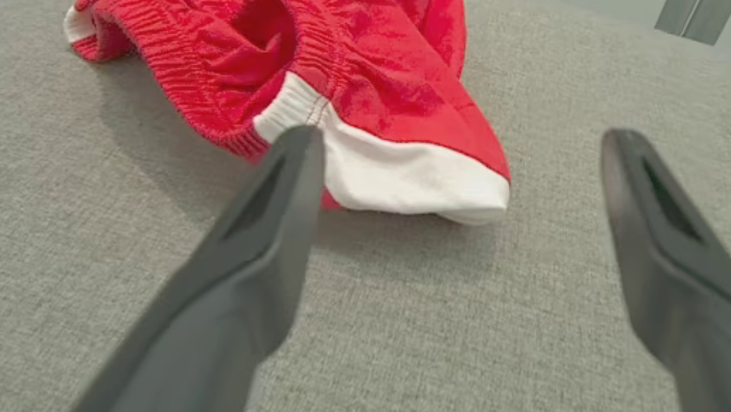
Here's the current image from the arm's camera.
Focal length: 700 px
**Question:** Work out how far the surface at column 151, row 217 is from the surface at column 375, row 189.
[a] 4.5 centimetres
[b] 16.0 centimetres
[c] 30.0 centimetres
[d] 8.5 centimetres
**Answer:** d

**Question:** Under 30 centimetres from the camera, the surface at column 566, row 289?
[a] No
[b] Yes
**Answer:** b

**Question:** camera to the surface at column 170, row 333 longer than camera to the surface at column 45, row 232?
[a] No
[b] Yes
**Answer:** a

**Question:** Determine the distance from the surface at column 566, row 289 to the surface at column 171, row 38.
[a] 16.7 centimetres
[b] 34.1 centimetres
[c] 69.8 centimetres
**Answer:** a

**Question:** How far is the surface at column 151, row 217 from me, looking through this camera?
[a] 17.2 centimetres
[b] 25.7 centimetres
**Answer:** b

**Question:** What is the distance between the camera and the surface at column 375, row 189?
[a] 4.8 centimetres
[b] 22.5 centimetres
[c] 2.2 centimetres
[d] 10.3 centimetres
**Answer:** b

